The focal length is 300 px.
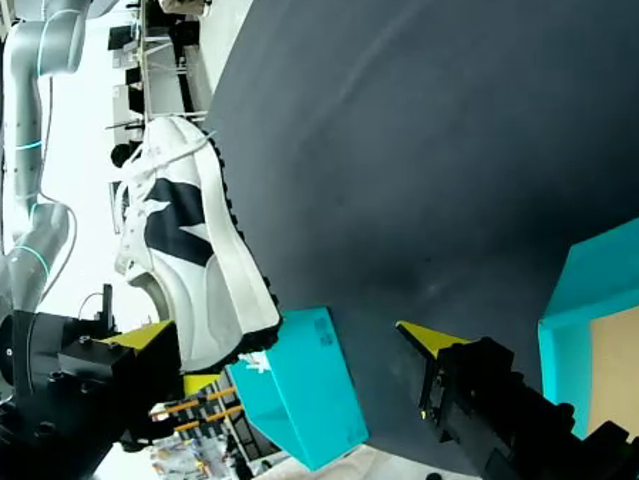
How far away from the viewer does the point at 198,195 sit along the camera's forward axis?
0.26 meters

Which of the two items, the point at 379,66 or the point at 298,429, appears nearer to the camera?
the point at 379,66

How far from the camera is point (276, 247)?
0.66 metres

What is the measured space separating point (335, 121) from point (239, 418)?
3.24 m

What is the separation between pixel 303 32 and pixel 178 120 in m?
0.28

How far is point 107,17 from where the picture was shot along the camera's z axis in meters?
2.98

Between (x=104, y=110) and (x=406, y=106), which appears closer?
(x=406, y=106)

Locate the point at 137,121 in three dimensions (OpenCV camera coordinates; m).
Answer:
(-2.117, -1.364, 2.853)

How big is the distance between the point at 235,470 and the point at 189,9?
5.08 metres

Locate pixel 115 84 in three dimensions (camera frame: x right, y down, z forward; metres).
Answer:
(-2.757, -2.099, 3.014)

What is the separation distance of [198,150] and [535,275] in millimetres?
351

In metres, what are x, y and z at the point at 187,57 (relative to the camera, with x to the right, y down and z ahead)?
(-1.917, -2.692, 3.544)

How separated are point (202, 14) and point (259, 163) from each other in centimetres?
336.6

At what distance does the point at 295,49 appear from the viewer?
443 mm

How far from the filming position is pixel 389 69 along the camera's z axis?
31.6 centimetres

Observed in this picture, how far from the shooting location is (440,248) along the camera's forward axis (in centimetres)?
32.7

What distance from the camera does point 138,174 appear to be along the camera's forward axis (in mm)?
261

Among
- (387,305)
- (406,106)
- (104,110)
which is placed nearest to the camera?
(406,106)

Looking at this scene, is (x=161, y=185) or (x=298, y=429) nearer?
(x=161, y=185)

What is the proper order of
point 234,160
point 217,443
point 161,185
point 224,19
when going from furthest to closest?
1. point 217,443
2. point 224,19
3. point 234,160
4. point 161,185

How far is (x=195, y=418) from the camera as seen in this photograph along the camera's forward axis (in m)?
2.22

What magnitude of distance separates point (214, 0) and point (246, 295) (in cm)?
361.5

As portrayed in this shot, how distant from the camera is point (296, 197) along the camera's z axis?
0.55 metres
